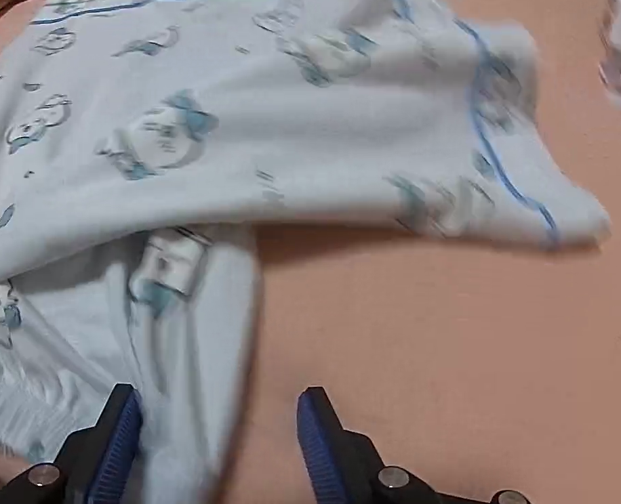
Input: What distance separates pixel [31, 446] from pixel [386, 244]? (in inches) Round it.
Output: Around 5 in.
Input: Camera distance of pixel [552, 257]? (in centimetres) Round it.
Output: Its depth is about 15 cm.
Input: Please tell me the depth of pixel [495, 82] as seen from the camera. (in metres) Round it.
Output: Approximately 0.17 m.
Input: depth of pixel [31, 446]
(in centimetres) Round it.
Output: That's 10 cm.
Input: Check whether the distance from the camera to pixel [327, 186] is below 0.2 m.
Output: yes
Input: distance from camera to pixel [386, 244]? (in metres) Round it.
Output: Pixel [386, 244] sits about 0.15 m away.
